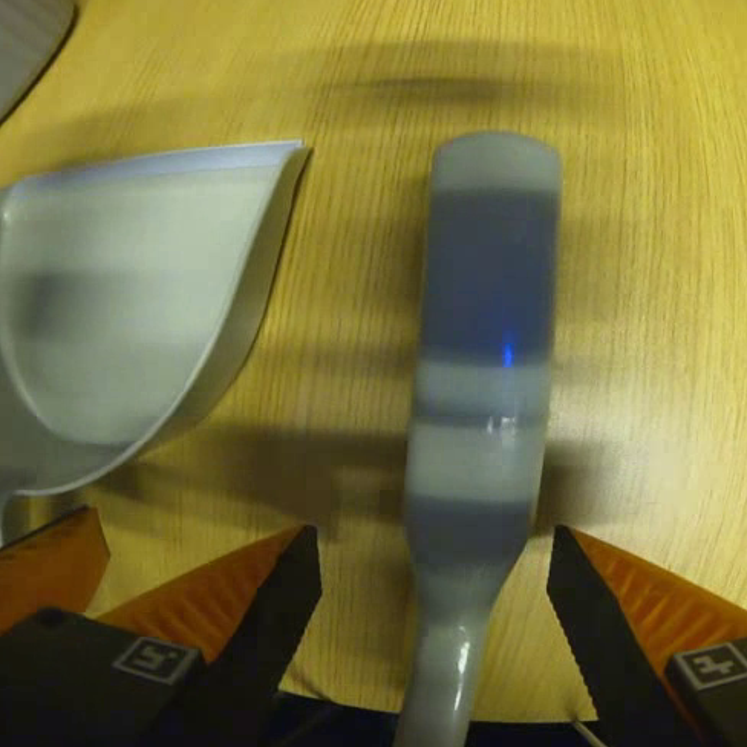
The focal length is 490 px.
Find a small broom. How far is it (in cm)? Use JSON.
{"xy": [487, 316], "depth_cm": 13.5}
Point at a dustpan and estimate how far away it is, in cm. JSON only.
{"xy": [107, 316], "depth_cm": 19.2}
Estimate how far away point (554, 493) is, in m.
0.169
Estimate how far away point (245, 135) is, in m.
0.192
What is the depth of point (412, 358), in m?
0.178
